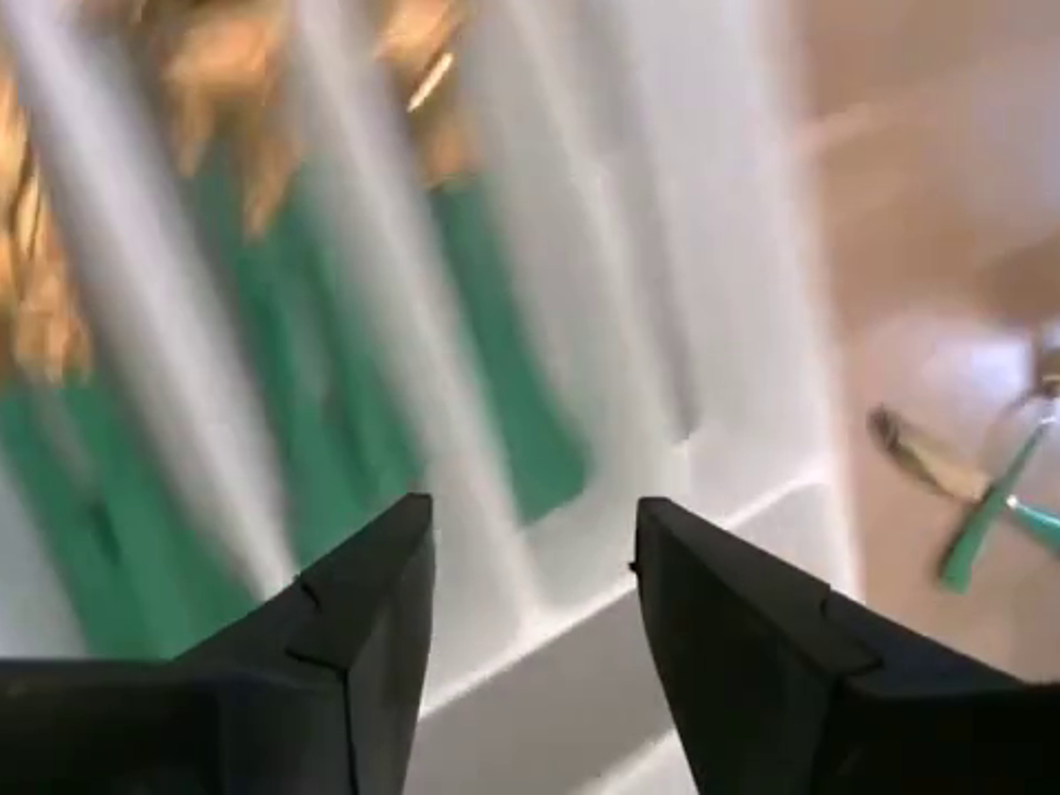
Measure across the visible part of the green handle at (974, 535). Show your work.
True span ≈ 8.0 cm
Edge pixels: (949, 585), (1020, 448)
Span in the image = sqrt((1020 - 949)^2 + (585 - 448)^2) = 154 px
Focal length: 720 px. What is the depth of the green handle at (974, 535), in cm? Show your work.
Distance from the camera = focal length * true span / span in the image = 720 * 8.0 / 154 = 37.4 cm
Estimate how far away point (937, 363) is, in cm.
32.5
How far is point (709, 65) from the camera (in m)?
0.223
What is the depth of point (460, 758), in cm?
24.5
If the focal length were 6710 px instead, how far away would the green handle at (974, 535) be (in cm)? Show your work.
Distance from the camera = focal length * true span / span in the image = 6710 * 8.0 / 154 = 348.6 cm
